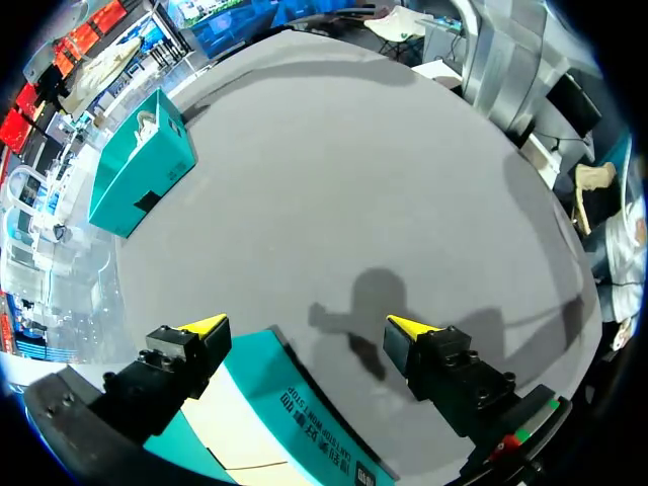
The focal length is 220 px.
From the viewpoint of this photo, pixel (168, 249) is 14.4 inches away.
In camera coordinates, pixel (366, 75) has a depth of 16.1 inches.
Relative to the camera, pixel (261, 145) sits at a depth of 15.4 inches.
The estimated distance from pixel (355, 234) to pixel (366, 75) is 16.9 inches.
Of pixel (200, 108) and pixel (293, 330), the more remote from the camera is pixel (200, 108).
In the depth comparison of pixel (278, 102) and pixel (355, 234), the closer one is pixel (355, 234).
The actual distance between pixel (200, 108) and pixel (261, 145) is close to 14.1 inches.
